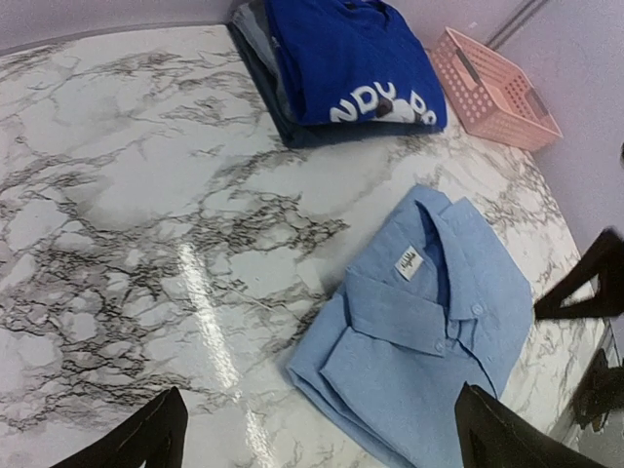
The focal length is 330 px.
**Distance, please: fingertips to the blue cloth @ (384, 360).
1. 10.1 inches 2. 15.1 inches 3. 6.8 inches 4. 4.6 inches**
3.

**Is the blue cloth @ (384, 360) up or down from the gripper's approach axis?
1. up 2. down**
2.

